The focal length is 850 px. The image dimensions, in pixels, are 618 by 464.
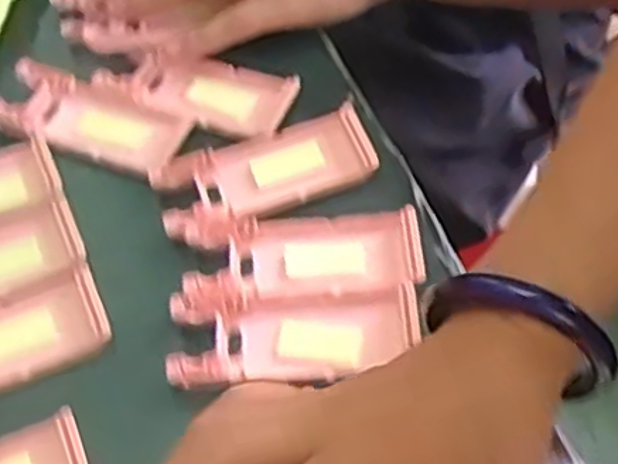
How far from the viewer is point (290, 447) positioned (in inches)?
10.21

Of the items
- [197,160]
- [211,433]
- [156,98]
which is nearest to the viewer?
[211,433]

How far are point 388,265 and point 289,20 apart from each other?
154 mm

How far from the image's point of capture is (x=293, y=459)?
257mm

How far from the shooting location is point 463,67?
61.9 cm

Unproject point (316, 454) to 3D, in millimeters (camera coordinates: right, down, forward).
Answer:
(2, 67, 256)

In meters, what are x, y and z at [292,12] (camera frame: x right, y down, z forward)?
(-0.009, -0.117, 0.451)

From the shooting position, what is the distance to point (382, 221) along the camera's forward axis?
0.40 metres

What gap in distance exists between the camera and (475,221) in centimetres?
70.5

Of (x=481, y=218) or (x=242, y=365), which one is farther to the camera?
(x=481, y=218)

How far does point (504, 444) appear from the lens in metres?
0.27

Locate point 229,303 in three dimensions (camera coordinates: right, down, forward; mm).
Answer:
(-35, 31, 371)

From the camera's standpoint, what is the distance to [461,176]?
654mm

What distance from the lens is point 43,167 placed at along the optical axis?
419 millimetres

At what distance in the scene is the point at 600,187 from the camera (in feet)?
0.97

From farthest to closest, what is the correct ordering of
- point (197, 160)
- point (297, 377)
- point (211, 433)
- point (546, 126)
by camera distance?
point (546, 126) → point (197, 160) → point (297, 377) → point (211, 433)

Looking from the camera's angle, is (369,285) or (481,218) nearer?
(369,285)

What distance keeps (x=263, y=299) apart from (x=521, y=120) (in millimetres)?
353

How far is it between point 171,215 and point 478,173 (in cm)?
33.5

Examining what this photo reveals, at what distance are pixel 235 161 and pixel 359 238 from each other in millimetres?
75

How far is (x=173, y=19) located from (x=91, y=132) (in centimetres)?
7.6

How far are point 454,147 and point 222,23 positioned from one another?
9.56 inches
